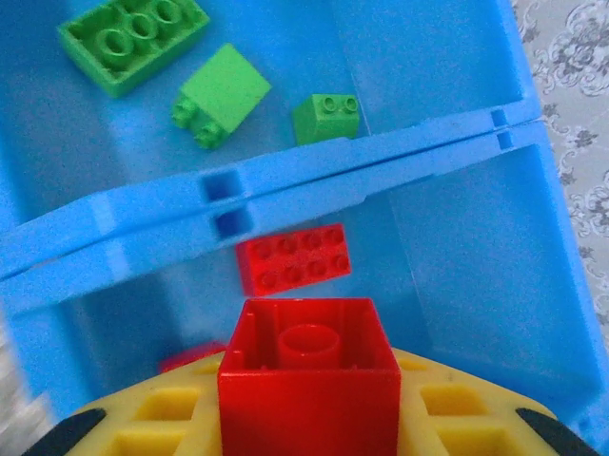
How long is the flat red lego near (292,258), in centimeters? 6.5
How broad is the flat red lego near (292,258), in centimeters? 3.1
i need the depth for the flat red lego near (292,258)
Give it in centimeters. 21.1
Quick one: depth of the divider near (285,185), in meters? 0.111
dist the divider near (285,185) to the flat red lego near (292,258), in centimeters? 10.4
